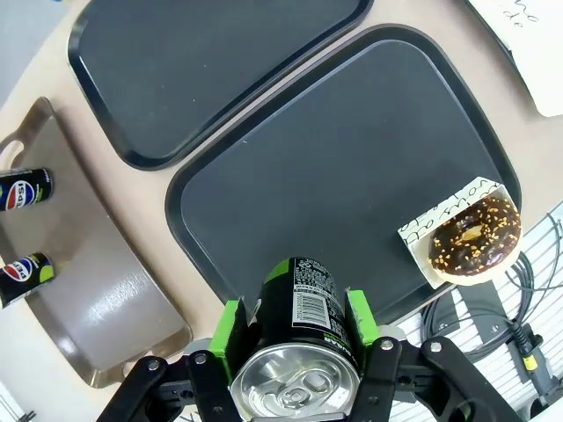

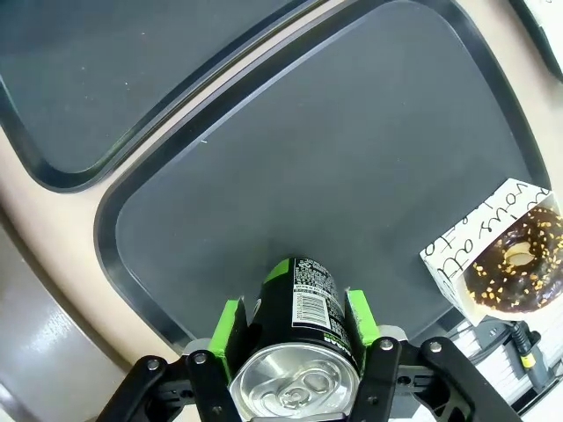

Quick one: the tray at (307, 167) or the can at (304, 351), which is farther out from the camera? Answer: the tray
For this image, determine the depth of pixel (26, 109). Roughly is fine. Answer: approx. 0.19m
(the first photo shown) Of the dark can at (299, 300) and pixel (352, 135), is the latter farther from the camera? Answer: yes
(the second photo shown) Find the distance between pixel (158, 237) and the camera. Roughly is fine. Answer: approx. 0.22m
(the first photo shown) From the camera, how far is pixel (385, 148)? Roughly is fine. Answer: approx. 0.30m
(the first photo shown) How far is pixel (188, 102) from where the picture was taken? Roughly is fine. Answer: approx. 0.32m
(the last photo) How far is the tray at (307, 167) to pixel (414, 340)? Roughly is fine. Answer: approx. 0.18m
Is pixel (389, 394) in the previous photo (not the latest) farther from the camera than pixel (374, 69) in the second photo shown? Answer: no
